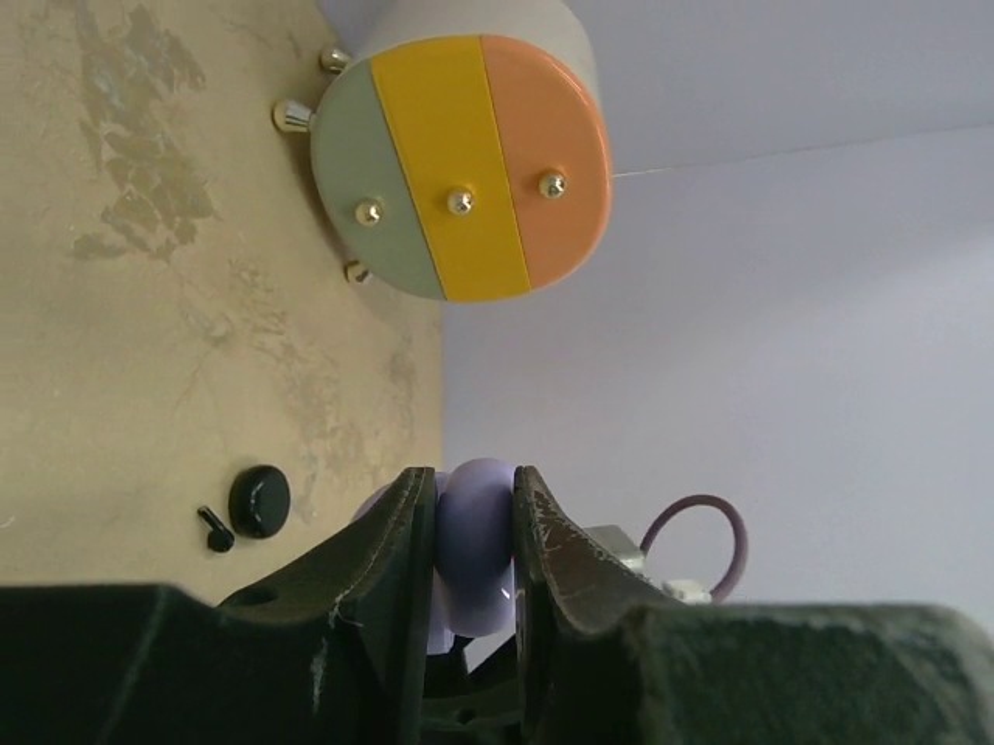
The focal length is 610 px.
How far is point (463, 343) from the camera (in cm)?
87.6
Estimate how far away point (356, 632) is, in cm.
6.8
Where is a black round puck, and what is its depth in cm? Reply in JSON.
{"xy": [260, 489], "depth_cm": 39.2}
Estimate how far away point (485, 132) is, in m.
0.445
